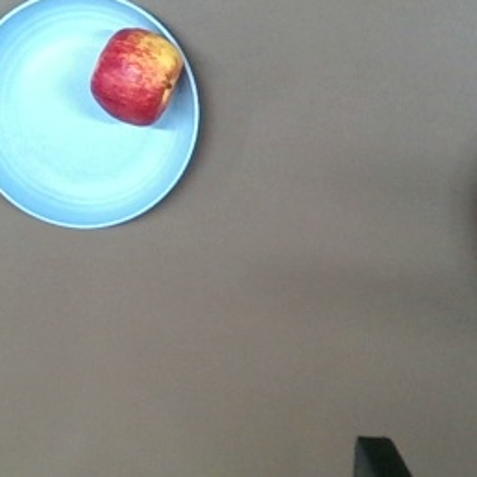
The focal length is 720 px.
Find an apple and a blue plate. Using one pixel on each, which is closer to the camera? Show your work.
Apple: pixel (139, 65), depth ≈ 53.9 cm
Blue plate: pixel (74, 167), depth ≈ 63.0 cm
Depths: 53.9 < 63.0
Closer: apple
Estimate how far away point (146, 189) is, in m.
0.622
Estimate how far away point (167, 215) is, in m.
0.642
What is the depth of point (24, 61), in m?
0.611
